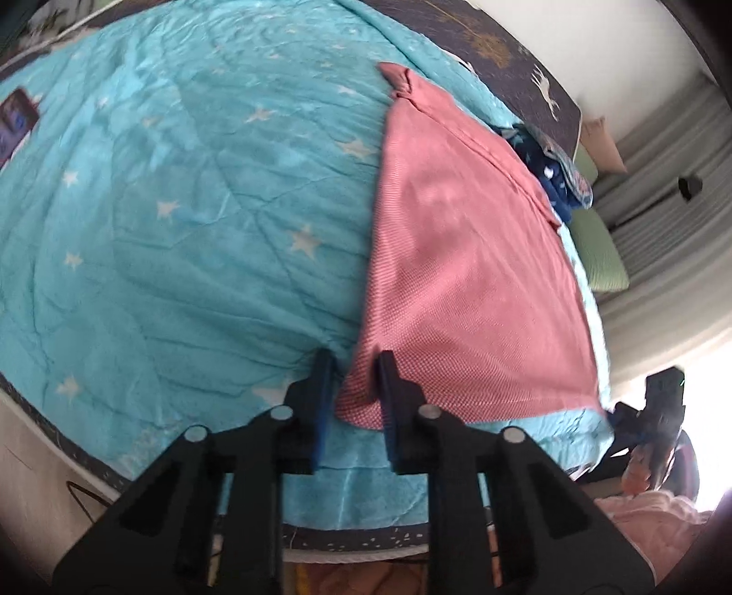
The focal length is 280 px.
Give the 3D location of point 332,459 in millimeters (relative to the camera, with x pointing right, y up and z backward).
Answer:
(-9, -67, -97)

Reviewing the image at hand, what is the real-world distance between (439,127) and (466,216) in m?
0.14

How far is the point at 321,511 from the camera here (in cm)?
8.5

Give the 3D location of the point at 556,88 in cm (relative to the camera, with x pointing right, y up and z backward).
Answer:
(102.0, 102.2, -86.6)

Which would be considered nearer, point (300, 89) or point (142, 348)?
point (142, 348)

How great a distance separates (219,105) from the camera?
0.686 feet

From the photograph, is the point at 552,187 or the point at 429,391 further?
the point at 552,187

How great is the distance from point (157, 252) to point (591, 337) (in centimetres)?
48.3

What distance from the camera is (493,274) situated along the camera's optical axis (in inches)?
7.31

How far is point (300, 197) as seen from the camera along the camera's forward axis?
0.523ft

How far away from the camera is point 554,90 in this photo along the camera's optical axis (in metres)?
0.87

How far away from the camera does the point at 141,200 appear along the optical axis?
0.14 m

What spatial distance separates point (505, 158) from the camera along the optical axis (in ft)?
1.29

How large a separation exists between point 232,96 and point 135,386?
27.5 cm

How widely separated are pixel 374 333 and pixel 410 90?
318 mm

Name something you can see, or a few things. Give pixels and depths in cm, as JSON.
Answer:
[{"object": "pink cloth", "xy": [466, 256], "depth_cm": 17.7}, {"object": "big blue quilt", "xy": [182, 219], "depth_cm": 13.9}]

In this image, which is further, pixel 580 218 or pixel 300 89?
pixel 580 218

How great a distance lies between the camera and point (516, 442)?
2.40 inches
